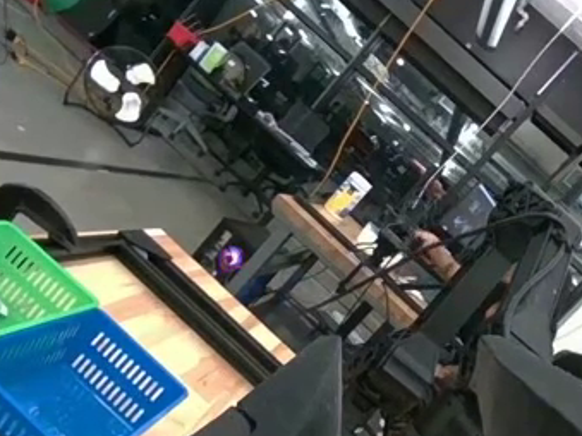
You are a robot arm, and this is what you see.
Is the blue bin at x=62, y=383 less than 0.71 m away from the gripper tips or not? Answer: yes
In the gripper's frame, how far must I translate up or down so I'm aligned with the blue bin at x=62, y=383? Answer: 0.191 m down
